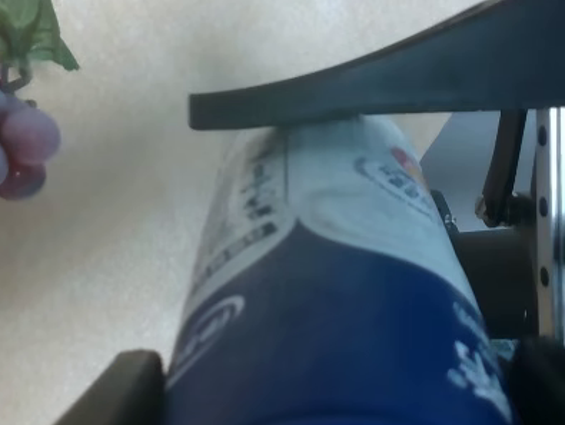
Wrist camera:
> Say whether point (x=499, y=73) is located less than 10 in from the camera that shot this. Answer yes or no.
yes
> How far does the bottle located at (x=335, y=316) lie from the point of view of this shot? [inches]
The camera is 4.0 in from the bottle located at (x=335, y=316).
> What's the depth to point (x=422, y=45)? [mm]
Its depth is about 157 mm.
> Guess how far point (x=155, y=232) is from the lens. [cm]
That's 42.2 cm.
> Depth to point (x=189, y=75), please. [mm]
That's 445 mm.
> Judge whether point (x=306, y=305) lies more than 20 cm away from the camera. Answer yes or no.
no
